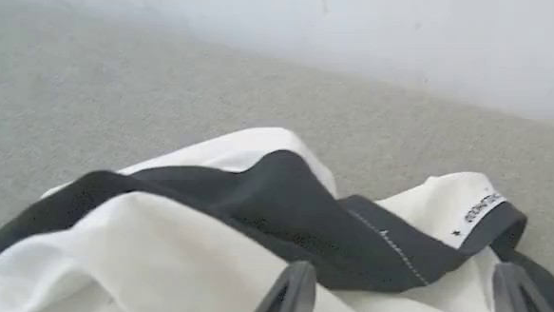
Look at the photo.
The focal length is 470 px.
Which is at less depth: point 100,109 or point 146,240?
point 146,240
Quick one: depth of point 194,132? I need it in inches.
14.7
How far into the scene is point 529,57, counting from the camera? I need it in inches.
17.4
Tell me the distance from the viewpoint to point 27,40. I need it in inches.
20.5
Give the range difference of point 99,64 relative to point 15,140. I need it in inches.
3.4
How far is point 194,132 from point 99,64? I need it in inches.
5.7
